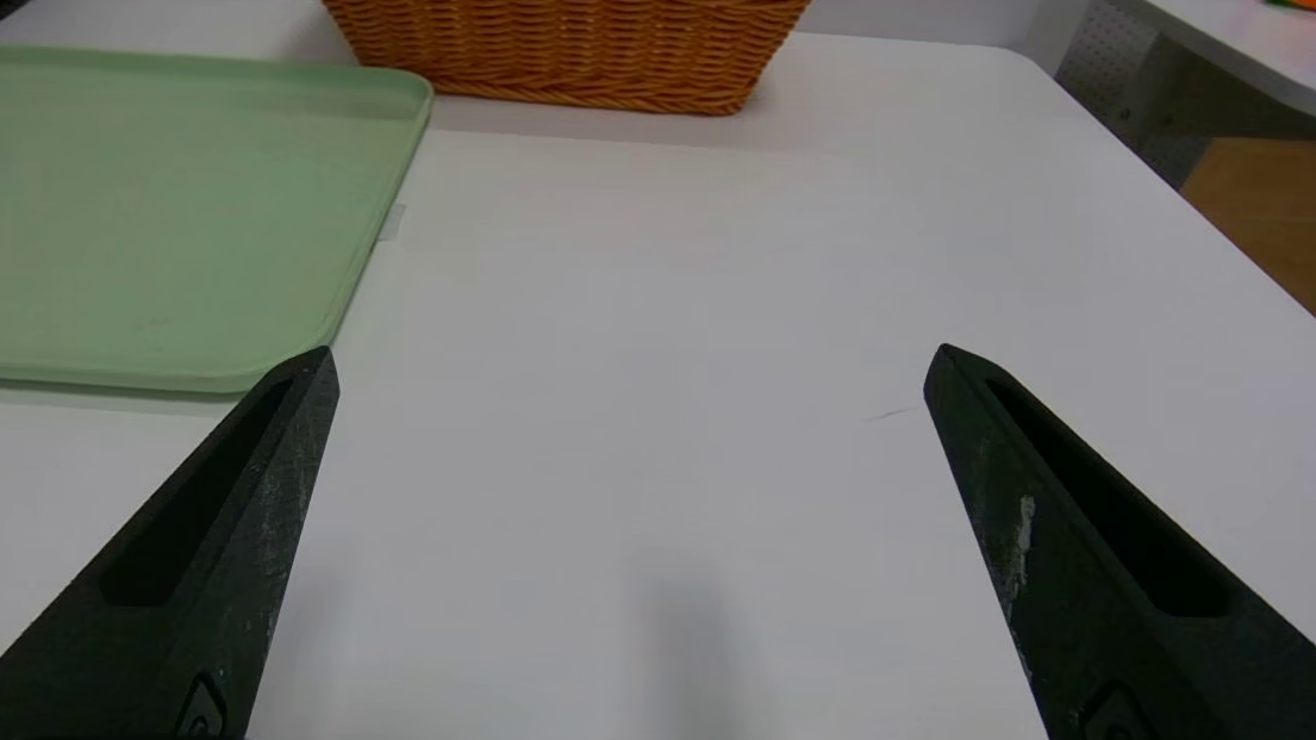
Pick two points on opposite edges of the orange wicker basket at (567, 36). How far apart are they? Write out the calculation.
Physical size ~ 23.6 cm
Edges: (348, 43), (783, 43)
Size in the image = 783 - 348 = 435 px
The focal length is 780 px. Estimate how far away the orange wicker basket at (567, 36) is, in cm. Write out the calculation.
Depth = focal length * physical size / size in the image = 780 * 23.6 / 435 = 42.3 cm
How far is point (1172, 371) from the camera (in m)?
0.292
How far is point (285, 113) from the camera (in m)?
0.410
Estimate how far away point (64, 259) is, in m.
0.306
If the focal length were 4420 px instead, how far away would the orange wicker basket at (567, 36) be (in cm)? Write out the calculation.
Depth = focal length * physical size / size in the image = 4420 * 23.6 / 435 = 239.8 cm
